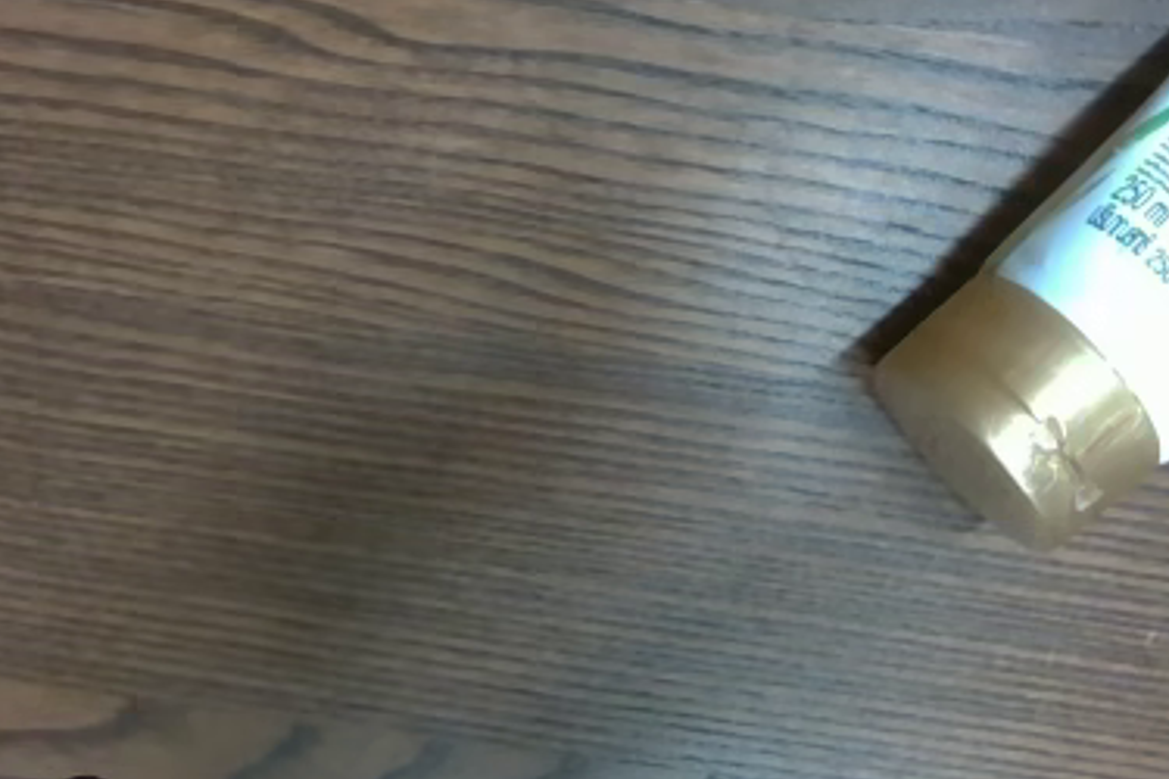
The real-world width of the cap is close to 45 mm.
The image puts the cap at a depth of 168 mm.
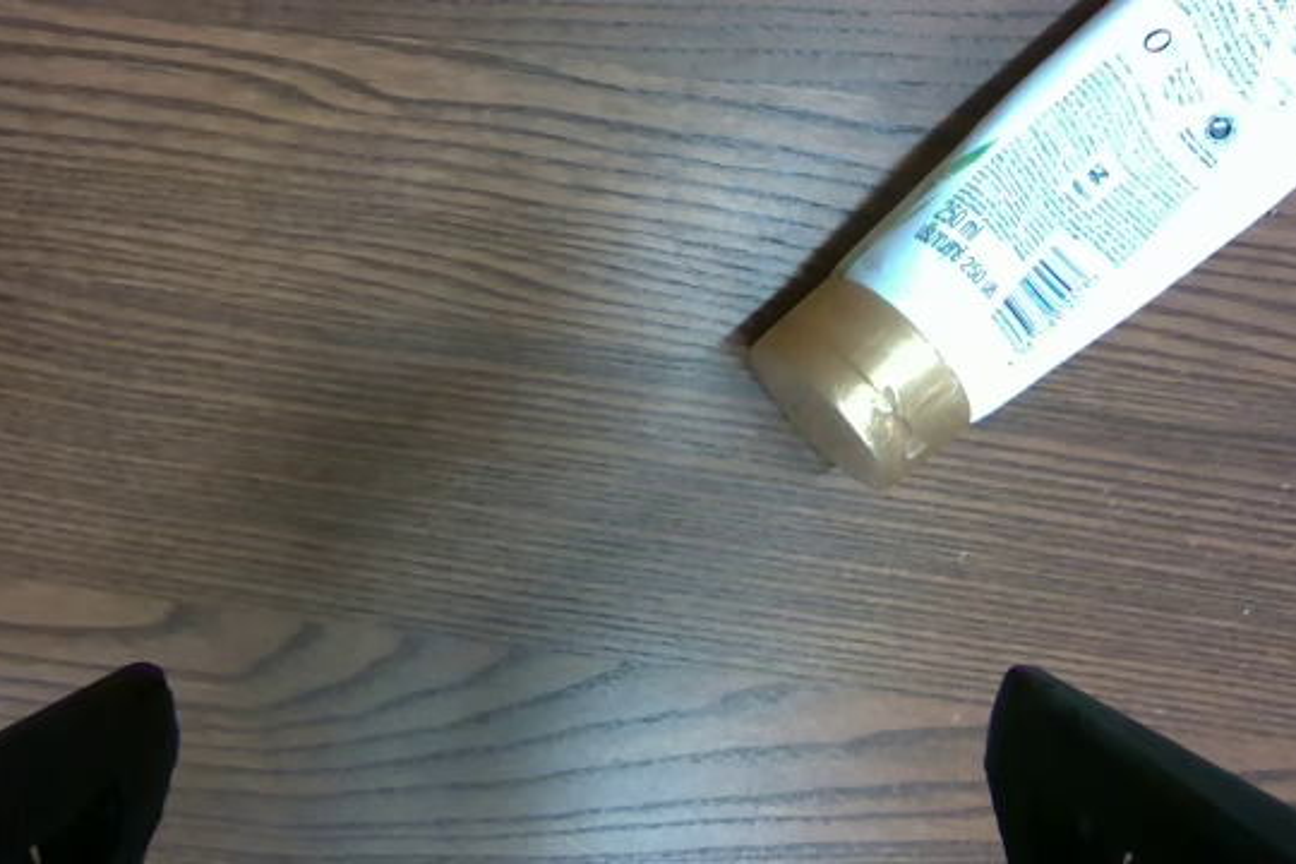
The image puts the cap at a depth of 168 mm.
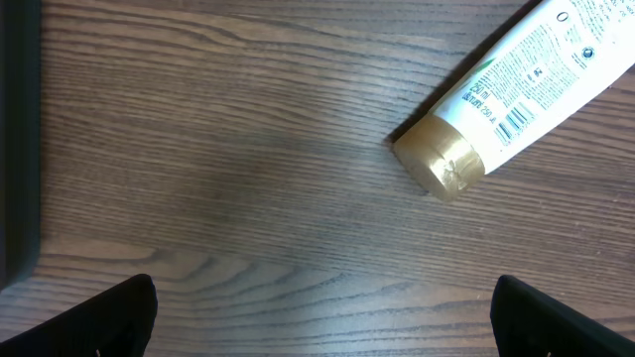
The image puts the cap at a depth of 168 mm.
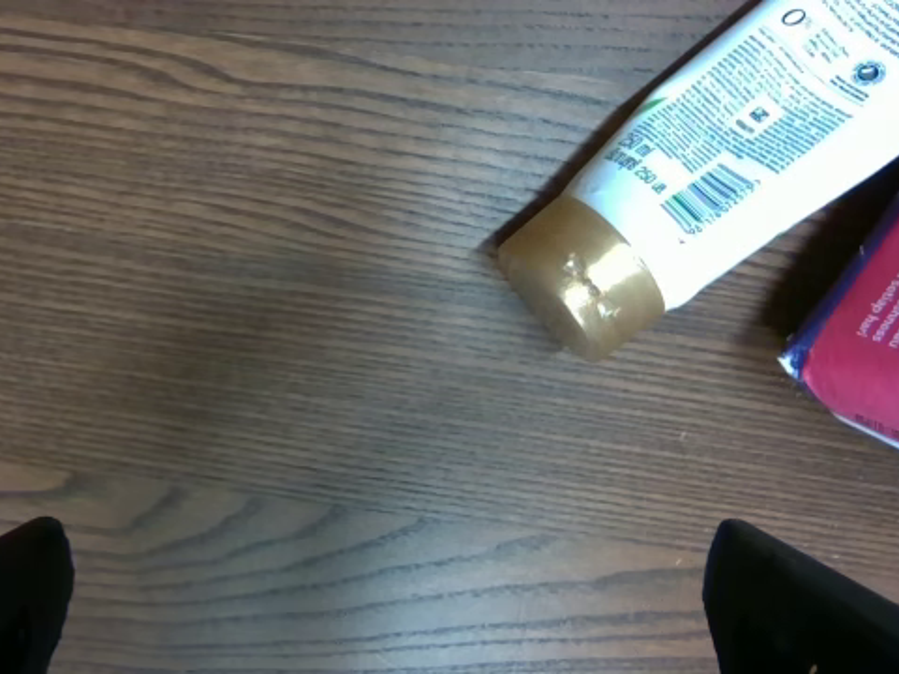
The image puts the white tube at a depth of 171 mm.
